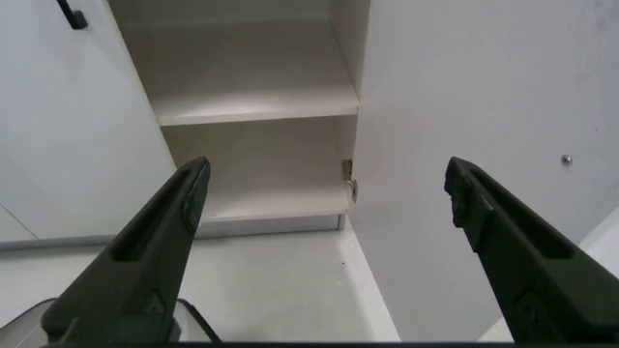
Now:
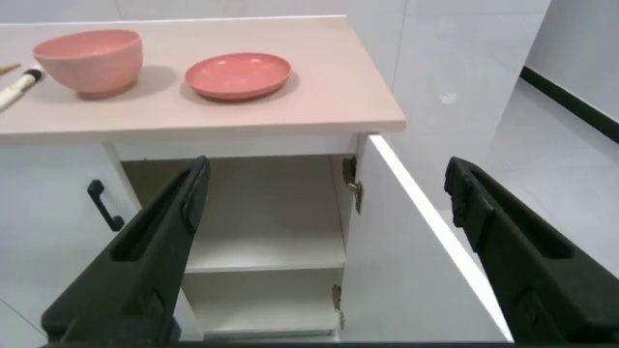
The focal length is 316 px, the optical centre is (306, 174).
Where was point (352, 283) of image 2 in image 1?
[368, 117]
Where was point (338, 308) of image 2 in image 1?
[349, 179]
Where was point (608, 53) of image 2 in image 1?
out of view
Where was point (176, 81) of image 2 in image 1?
out of view
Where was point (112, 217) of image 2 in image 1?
[72, 10]
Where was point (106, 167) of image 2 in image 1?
out of view
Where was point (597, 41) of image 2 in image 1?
out of view
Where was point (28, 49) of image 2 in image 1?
out of view
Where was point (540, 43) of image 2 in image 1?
out of view
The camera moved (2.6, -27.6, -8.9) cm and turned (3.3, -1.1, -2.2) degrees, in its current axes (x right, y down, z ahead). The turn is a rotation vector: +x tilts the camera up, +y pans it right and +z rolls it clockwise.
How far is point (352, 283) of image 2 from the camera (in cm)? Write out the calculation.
Match in image 1: (368, 117)
Lens distortion: small
Without the rotation = (368, 117) rotated by (-3.3, 1.1, 2.2) degrees = (376, 138)
Disparity in y = 138 - 283 = -145 px
Pixels from centre = 138 - 174 = -36 px
Depth = (focal length × move down - pixels from centre × move ahead) / disparity = (316 × (-27.6) - (-36) × (-8.9)) / (-145) = (-8721.6 - 320.4) / (-145) = -9042 / (-145) = 62.4 cm
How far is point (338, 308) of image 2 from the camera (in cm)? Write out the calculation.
Match in image 1: (349, 179)
Lens distortion: small
Without the rotation = (349, 179) rotated by (-3.3, 1.1, 2.2) degrees = (355, 199)
Disparity in y = 199 - 308 = -109 px
Pixels from centre = 199 - 174 = 25 px
Depth = (focal length × move down - pixels from centre × move ahead) / disparity = (316 × (-27.6) - 25 × (-8.9)) / (-109) = (-8721.6 - (-222.5)) / (-109) = -8499.1 / (-109) = 78.0 cm
